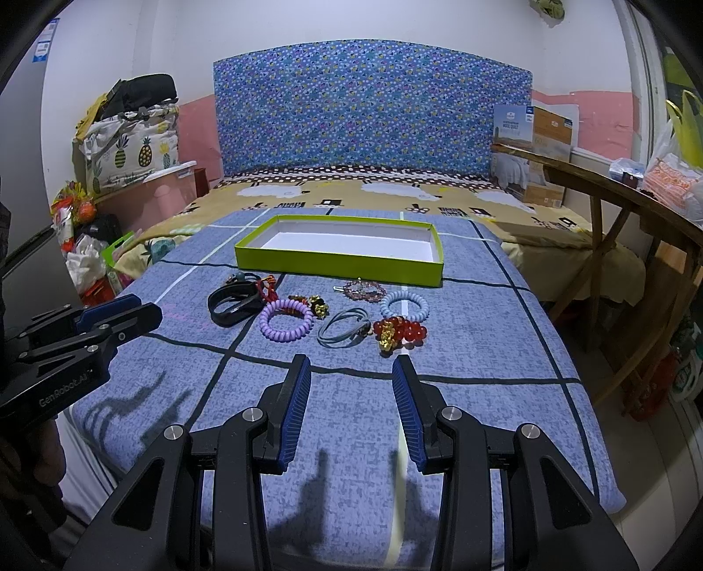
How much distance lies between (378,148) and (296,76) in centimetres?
66.5

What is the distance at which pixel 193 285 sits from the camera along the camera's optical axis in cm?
33.2

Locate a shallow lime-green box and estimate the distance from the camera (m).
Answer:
[338, 266], 0.334 m

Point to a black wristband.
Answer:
(233, 303)

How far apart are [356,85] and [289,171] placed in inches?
25.58

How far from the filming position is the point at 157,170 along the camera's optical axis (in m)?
0.885

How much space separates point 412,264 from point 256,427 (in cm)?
27.4

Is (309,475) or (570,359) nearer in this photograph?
(309,475)

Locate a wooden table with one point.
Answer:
[615,193]

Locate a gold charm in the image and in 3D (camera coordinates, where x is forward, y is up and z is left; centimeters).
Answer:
(386, 336), at (23.1, -3.6, -3.2)

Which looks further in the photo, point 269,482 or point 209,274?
point 209,274

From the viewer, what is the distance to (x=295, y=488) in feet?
0.435

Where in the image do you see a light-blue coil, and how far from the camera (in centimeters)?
(404, 305), 29.8 centimeters

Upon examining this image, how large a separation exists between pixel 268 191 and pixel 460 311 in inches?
40.74

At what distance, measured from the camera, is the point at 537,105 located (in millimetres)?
1073

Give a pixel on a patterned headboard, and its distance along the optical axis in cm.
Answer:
(374, 106), 125.1 cm

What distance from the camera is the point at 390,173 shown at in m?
1.396

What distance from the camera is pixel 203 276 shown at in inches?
13.75

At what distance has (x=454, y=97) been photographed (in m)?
1.169

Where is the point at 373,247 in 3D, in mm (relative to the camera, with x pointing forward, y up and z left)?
(420, 74, -37)

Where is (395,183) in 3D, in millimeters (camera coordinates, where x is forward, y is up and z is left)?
(1221, 537, -221)

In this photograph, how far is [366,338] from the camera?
0.253 meters

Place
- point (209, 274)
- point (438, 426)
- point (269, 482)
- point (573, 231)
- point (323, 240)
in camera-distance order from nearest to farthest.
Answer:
point (438, 426), point (269, 482), point (209, 274), point (323, 240), point (573, 231)
